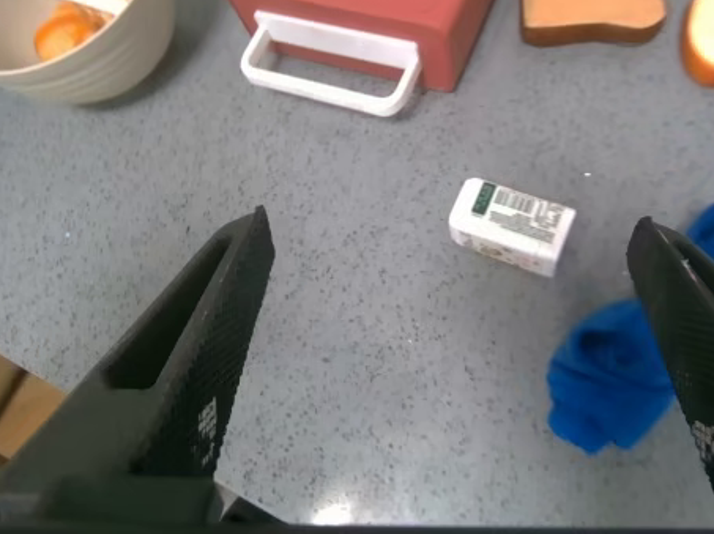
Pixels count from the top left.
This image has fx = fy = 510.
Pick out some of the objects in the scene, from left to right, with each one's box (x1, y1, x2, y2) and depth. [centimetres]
1. orange food piece: [33, 2, 107, 61]; 47.0 cm
2. small white box: [449, 178, 575, 277]; 35.4 cm

